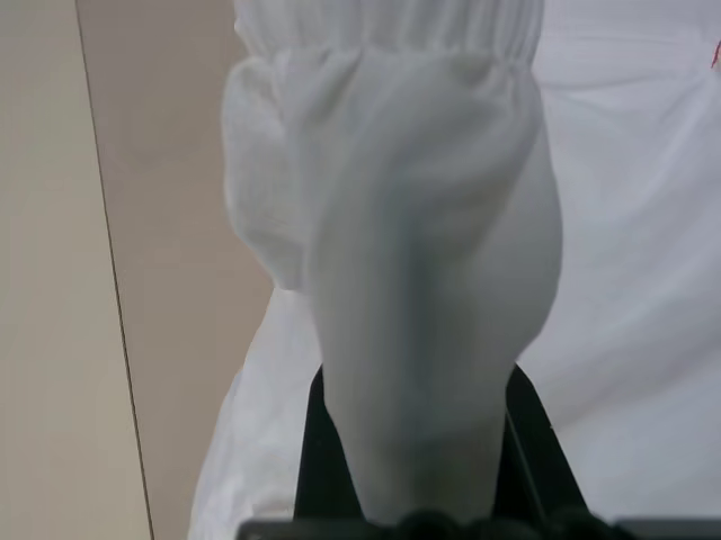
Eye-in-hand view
I'd like the distance from the camera to the surface at x=681, y=254. I need it in mm. 178 millimetres
When you look at this picture and think about how far things are from the camera, which would you say is nearer, the surface at x=344, y=366 or the surface at x=81, y=102? the surface at x=344, y=366
In three-dimensional space, how far apart are the surface at x=260, y=426 and the surface at x=389, y=368, in mm? 154 millimetres
how much farther is the surface at x=260, y=426 compared to the surface at x=478, y=240
I need it in mm. 123 millimetres
